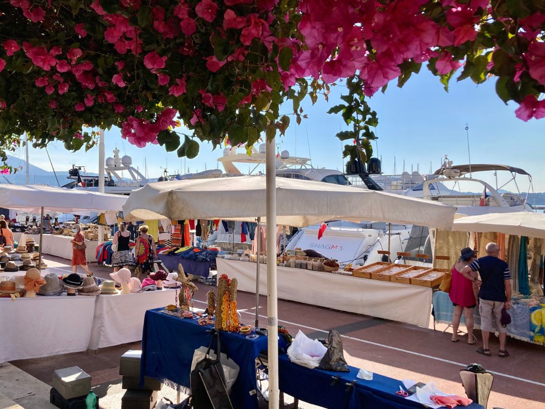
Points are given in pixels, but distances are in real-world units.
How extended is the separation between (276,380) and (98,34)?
2468mm

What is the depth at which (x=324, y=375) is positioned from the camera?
3617mm

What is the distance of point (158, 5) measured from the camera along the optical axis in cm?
169

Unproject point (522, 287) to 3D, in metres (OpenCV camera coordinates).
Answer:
(4.90, 1.62, 9.08)

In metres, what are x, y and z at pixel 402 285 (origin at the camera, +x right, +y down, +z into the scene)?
(2.45, 1.52, 8.69)

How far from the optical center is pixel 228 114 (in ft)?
6.27

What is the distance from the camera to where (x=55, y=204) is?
792cm

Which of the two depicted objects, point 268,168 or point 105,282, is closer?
point 268,168

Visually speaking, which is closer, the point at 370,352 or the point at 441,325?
the point at 370,352

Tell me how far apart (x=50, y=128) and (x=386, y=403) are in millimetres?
2866

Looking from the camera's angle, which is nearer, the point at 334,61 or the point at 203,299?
the point at 334,61

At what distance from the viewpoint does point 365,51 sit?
3.96 feet

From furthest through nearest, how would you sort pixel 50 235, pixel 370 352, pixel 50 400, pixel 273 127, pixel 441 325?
pixel 50 235, pixel 441 325, pixel 370 352, pixel 50 400, pixel 273 127

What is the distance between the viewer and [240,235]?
748 inches

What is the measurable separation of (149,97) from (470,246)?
9466 mm

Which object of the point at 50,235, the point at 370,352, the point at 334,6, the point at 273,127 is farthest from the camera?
the point at 50,235

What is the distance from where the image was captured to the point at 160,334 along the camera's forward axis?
498cm

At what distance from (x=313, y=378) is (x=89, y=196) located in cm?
686

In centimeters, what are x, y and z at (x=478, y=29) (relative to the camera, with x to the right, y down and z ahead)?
(51, -43, 115)

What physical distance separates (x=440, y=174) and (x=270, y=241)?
12.0 metres

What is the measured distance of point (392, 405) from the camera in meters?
3.21

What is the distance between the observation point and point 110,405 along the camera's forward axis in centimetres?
473

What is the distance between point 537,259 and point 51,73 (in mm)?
9572
